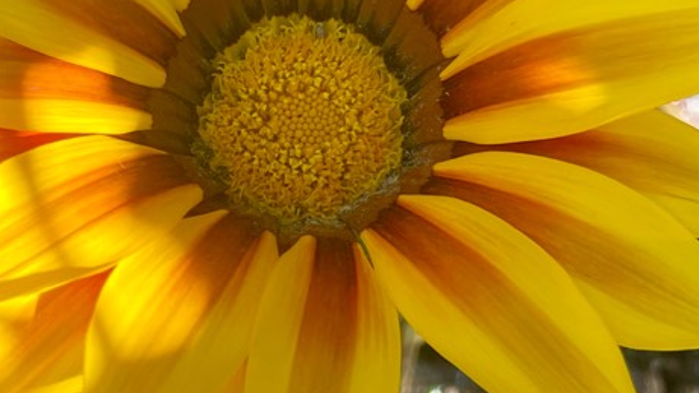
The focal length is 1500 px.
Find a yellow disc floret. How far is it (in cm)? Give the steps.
Location: (302, 122)
Edges: (296, 229), (307, 17)
Apparent size = sqrt((307 - 296)**2 + (229 - 17)**2) = 212 px
Real size ~ 1.8 cm
Distance = focal length * real size / apparent size = 1500 * 1.8 / 212 = 12.7 cm
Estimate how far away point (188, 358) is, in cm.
10.0
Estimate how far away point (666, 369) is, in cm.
17.3
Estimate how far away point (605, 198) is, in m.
0.102
